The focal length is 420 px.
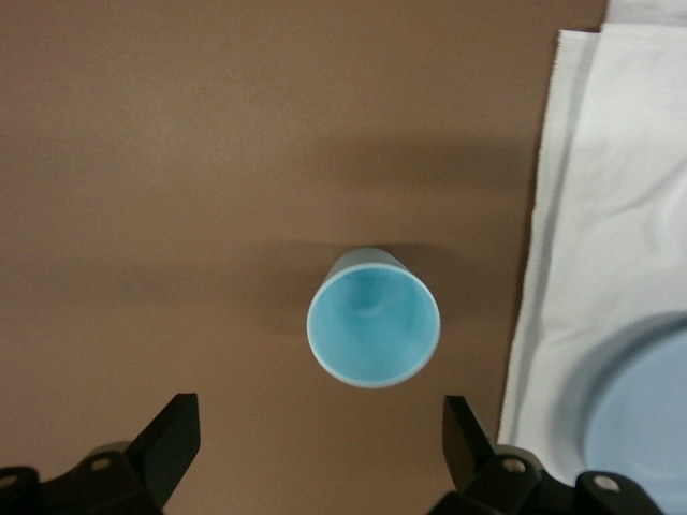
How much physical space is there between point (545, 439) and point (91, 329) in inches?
15.19

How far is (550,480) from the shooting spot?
4.18 inches

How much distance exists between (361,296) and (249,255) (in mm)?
90

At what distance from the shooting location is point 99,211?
11.89 inches

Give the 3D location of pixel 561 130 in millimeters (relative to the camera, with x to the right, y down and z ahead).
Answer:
(151, -93, 290)

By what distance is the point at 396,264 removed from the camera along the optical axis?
258mm

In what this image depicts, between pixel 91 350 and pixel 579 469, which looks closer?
pixel 91 350

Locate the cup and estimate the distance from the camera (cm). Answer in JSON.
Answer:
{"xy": [375, 325], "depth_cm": 31.0}

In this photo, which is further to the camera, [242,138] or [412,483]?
[412,483]

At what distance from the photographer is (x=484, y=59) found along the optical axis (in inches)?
11.00

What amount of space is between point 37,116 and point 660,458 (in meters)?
0.555

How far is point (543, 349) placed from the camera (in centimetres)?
33.1

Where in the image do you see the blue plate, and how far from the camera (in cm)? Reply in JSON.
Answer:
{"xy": [649, 430], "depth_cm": 34.6}

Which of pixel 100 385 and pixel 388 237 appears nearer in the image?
pixel 388 237

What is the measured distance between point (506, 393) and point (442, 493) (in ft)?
0.365

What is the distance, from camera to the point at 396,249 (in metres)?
0.313

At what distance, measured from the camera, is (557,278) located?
0.316 meters

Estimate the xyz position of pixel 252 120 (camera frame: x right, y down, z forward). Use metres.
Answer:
(-0.065, -0.098, 0.288)

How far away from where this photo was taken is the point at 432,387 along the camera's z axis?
1.126ft
